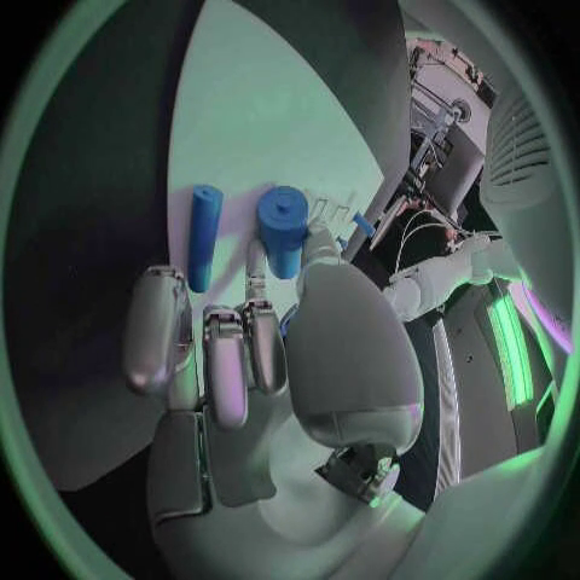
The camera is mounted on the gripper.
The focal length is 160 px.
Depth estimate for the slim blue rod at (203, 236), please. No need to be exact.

Somewhere near 7 cm.

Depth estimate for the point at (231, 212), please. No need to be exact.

Somewhere near 10 cm.

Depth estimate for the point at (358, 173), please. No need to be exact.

Somewhere near 18 cm.

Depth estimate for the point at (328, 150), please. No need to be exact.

Somewhere near 12 cm.

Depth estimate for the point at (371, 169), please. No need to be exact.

Somewhere near 21 cm.

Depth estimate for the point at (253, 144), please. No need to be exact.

Somewhere near 8 cm.

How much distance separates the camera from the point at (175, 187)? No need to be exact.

Its depth is about 6 cm.

